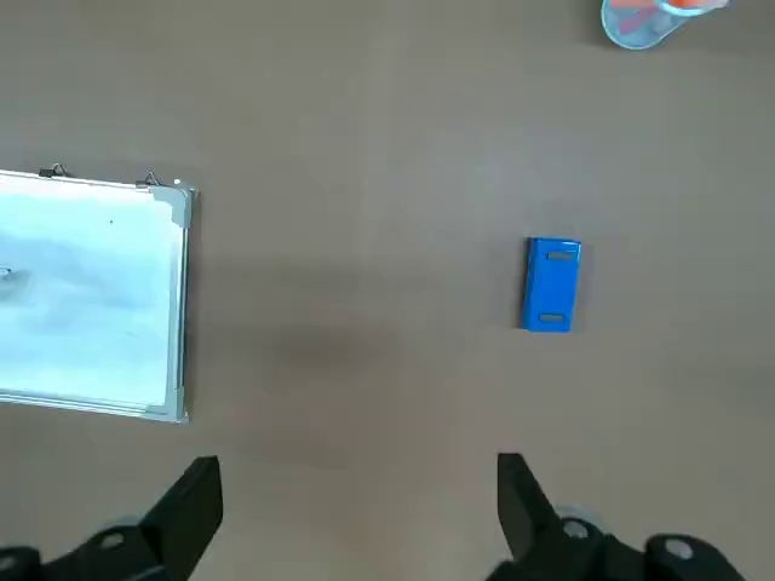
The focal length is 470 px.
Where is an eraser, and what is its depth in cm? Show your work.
Position in the image: (551, 285)
Endpoints: (548, 331), (553, 237)
Size in pixels = sqrt((553 - 548)^2 + (331 - 237)^2) = 94 px
True size: about 10.9 cm
Distance = focal length * true size / size in pixels = 470 * 10.9 / 94 = 54.5 cm
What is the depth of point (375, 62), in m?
0.54
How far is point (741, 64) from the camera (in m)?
0.53
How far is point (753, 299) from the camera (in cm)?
56.1
